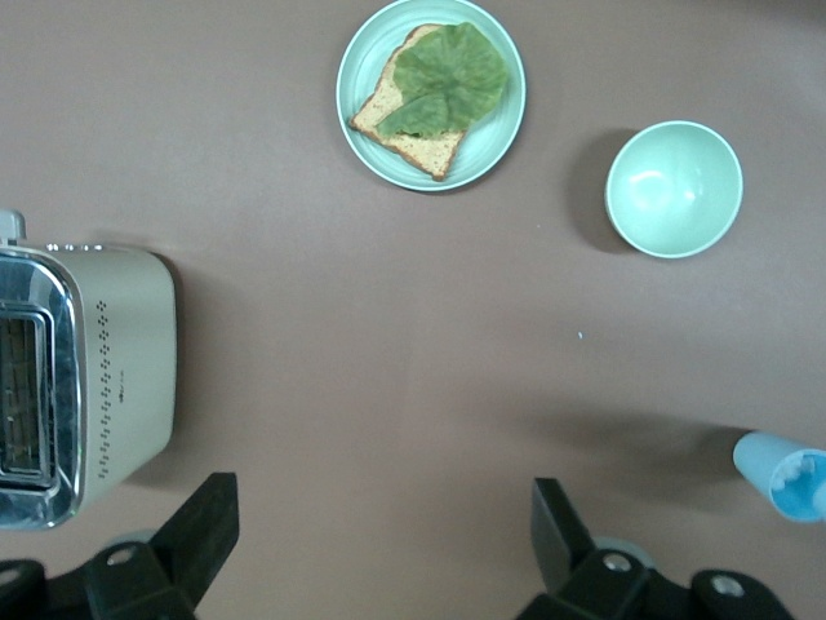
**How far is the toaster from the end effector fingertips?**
39 centimeters

